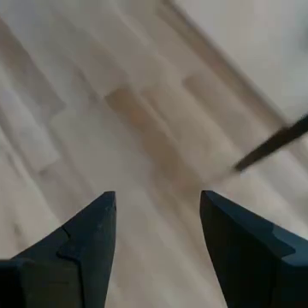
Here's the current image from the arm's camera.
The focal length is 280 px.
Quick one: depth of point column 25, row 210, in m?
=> 0.324
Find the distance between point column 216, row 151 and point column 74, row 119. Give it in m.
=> 0.182
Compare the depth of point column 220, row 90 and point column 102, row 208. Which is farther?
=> point column 220, row 90
